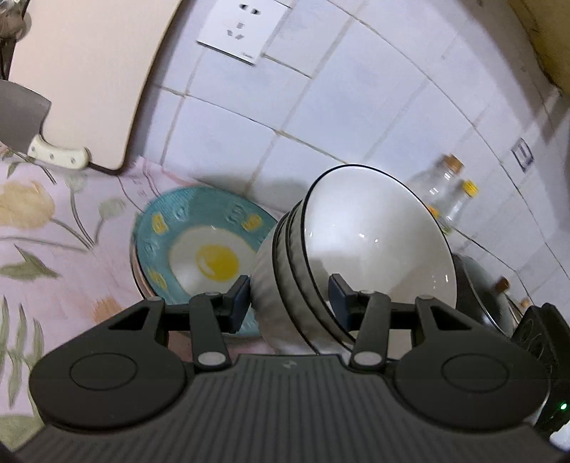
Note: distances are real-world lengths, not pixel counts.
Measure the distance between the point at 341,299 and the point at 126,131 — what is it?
33.5 cm

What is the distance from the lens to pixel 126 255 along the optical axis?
0.26 meters

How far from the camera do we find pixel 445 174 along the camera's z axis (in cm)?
42.1

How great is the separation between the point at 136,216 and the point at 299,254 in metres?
0.27

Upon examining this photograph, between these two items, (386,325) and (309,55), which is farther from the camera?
(309,55)

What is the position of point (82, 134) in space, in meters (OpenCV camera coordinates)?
(-0.284, -0.121, 0.272)

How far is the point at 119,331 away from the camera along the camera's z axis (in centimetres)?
6.3

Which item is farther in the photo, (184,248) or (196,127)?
(196,127)

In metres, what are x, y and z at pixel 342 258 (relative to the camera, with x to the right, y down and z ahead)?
(0.041, 0.028, 0.195)

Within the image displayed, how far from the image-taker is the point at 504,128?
39.5 centimetres

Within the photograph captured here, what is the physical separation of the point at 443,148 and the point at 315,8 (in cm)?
33.5

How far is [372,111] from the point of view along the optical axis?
0.37 meters

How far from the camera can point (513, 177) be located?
48.8cm

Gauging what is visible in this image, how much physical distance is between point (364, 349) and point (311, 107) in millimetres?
362

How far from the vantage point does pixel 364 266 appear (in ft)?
0.65

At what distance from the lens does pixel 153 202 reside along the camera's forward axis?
0.27 m

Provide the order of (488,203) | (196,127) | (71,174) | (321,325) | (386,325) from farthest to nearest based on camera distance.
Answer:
(488,203) → (196,127) → (71,174) → (321,325) → (386,325)

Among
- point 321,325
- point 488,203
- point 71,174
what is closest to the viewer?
point 321,325

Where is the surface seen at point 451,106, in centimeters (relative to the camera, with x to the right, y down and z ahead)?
(28.6, -20.1, 36.9)

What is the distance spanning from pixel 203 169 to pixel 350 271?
0.31 meters

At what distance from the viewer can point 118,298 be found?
218 mm

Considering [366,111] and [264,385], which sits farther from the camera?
[366,111]

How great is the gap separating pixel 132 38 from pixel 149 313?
326 mm
